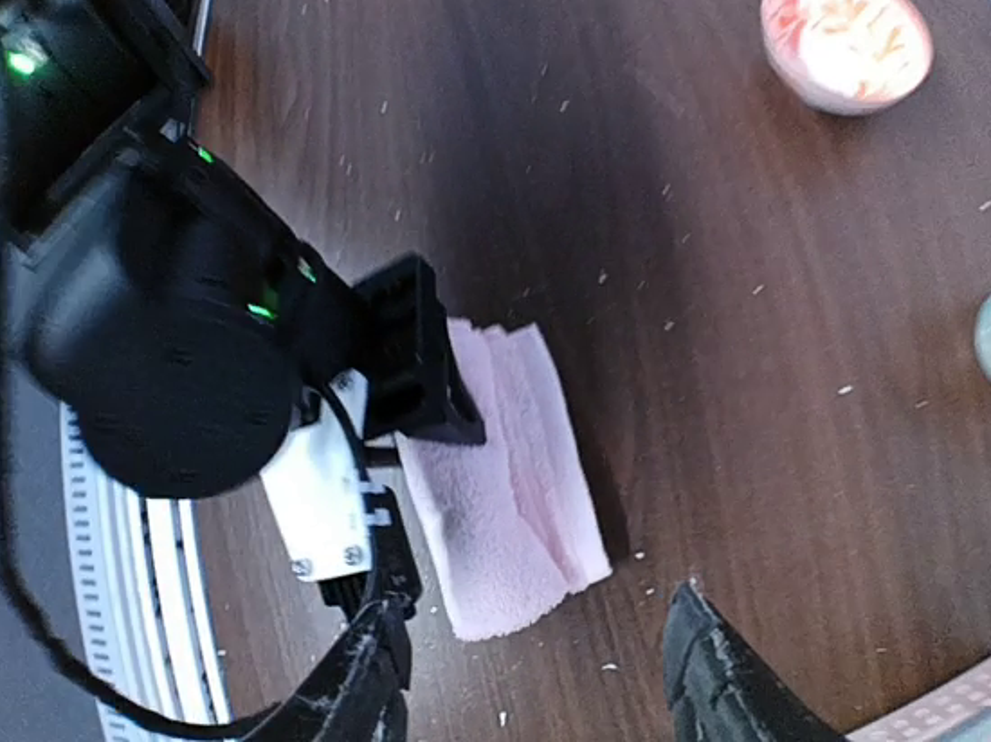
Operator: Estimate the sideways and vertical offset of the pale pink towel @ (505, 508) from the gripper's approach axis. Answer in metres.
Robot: 0.014 left and 0.129 down
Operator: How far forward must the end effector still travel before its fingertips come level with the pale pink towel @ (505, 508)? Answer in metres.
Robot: 0.173
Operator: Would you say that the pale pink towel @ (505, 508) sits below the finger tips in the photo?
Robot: no
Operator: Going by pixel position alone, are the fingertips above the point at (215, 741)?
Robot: yes
